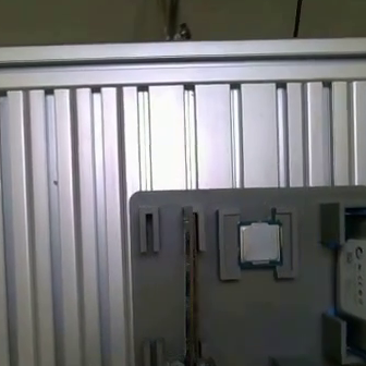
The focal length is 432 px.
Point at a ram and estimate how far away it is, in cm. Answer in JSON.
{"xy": [190, 281], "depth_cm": 35.5}
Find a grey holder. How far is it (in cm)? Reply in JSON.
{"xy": [245, 331], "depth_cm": 36.3}
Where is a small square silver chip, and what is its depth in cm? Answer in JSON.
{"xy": [258, 244], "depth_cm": 34.8}
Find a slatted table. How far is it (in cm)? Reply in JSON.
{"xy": [7, 299], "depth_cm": 36.6}
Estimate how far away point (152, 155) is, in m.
0.364
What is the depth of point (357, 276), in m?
0.321
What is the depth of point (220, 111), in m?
0.364
